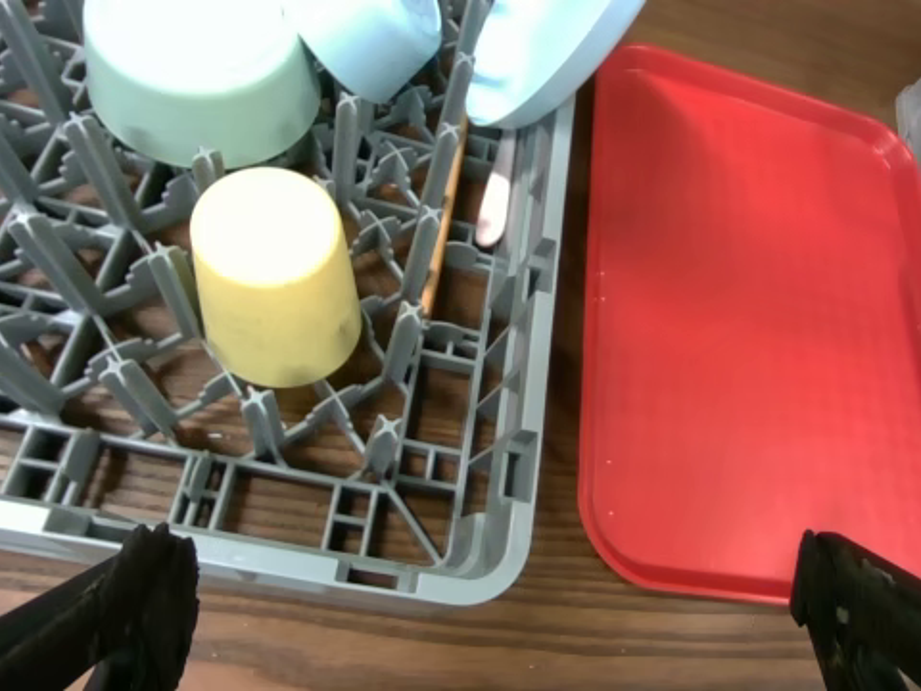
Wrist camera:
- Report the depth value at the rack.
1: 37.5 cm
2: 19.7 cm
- 2
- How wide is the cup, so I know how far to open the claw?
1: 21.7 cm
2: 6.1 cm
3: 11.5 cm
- 2
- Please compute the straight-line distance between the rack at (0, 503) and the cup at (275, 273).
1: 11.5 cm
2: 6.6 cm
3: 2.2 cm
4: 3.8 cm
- 1
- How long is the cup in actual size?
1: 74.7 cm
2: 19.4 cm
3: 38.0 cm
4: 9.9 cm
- 4
